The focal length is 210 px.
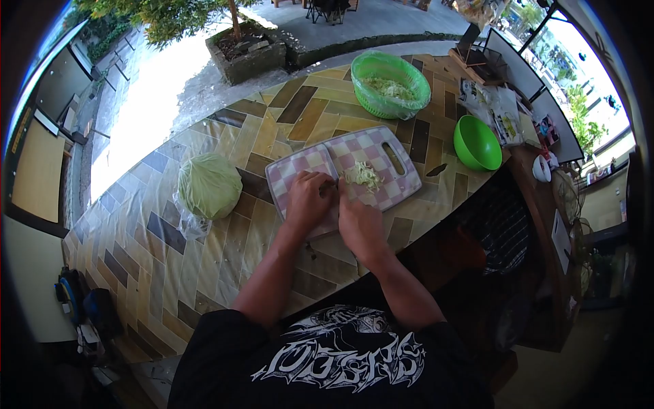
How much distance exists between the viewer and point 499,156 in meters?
0.477

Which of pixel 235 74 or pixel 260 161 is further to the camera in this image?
pixel 235 74

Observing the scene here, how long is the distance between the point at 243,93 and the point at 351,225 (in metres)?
2.074

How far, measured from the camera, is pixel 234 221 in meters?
0.458

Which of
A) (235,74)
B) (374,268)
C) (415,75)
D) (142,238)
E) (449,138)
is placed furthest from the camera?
(235,74)

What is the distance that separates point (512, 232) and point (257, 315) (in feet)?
3.515

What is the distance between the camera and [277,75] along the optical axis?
77.54 inches

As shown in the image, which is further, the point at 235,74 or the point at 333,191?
the point at 235,74

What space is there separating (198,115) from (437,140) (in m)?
2.125

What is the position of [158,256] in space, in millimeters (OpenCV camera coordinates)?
(-438, 153, 409)

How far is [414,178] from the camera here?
50.7 cm

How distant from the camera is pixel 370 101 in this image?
0.477m

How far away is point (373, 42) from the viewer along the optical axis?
7.075 ft

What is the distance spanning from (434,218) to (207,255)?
1.883 feet

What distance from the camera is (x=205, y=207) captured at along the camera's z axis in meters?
0.375

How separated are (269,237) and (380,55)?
590 millimetres

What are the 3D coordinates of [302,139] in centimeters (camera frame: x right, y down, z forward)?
(-5.7, -15.5, 53.2)

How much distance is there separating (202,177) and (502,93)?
4.297 ft

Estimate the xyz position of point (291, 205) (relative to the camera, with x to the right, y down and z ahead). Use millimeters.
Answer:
(-67, 13, 415)

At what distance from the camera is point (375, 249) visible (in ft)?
1.170

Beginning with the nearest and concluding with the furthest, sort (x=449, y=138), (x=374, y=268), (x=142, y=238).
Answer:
(x=374, y=268)
(x=142, y=238)
(x=449, y=138)

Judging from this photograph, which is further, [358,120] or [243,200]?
[358,120]

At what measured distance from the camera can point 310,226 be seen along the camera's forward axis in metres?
0.419
